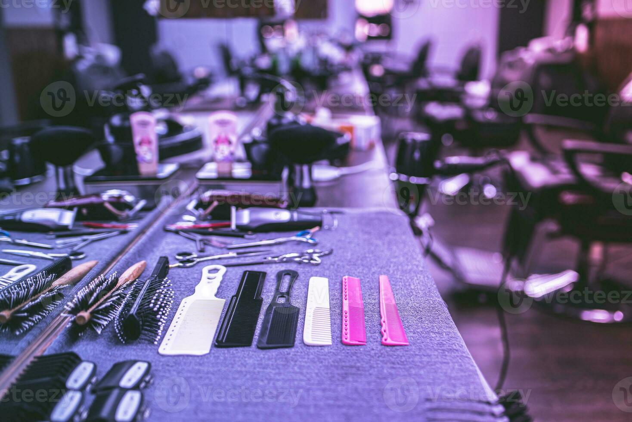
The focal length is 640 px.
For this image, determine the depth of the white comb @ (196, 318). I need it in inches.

28.5 inches

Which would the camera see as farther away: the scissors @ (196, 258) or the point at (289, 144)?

the point at (289, 144)

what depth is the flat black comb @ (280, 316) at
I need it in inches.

28.4 inches

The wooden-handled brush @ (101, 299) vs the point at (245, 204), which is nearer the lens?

the wooden-handled brush @ (101, 299)

